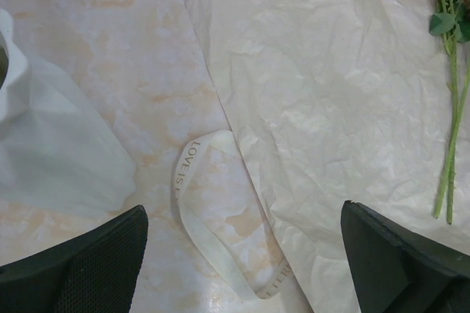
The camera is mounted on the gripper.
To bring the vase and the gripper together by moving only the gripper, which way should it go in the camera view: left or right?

Left

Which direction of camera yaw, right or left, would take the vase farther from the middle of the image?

Right

